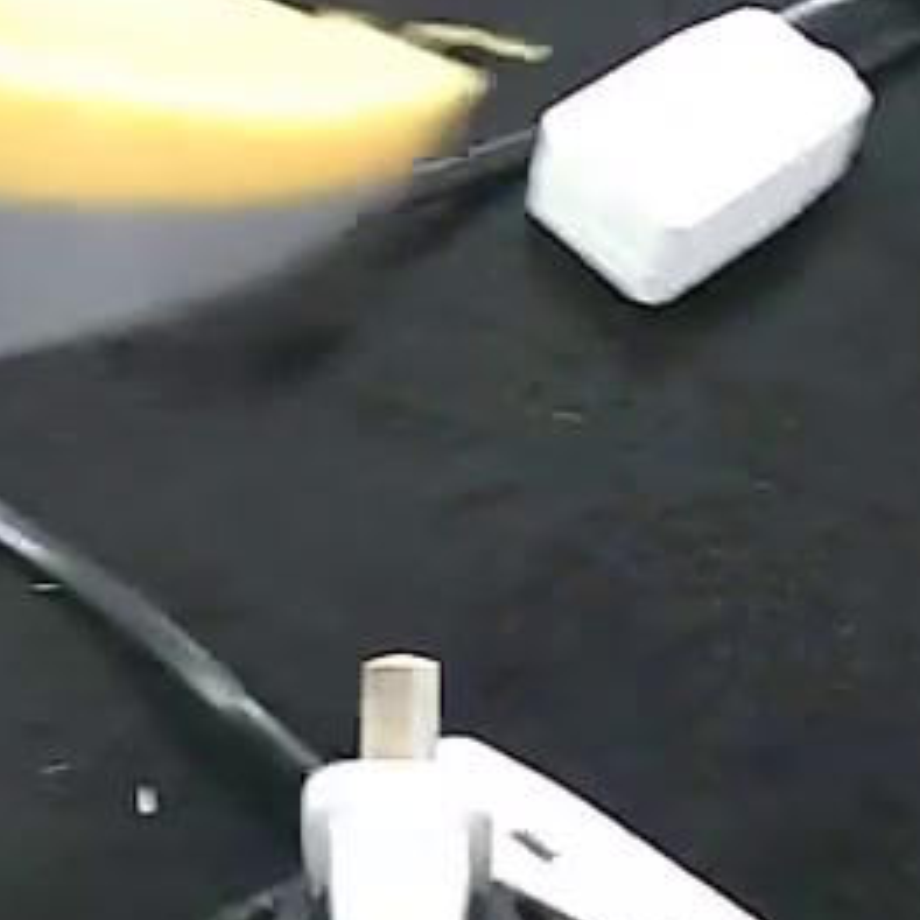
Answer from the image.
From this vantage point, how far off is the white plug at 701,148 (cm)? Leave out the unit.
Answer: 23.5
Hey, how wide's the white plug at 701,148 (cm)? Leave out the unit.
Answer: 3.2
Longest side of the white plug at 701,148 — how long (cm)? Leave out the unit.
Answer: 5.2
